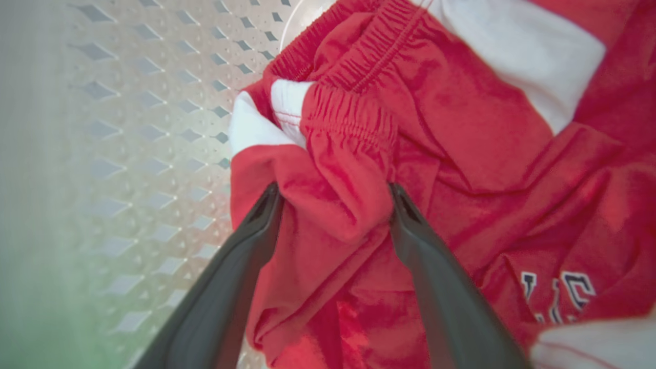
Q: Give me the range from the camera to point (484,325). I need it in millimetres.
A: I'd say 55 millimetres.
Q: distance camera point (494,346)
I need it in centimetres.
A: I'd estimate 5.1 centimetres.
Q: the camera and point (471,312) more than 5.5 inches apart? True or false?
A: false
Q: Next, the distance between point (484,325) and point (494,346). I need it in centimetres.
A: Estimated: 0.5 centimetres.
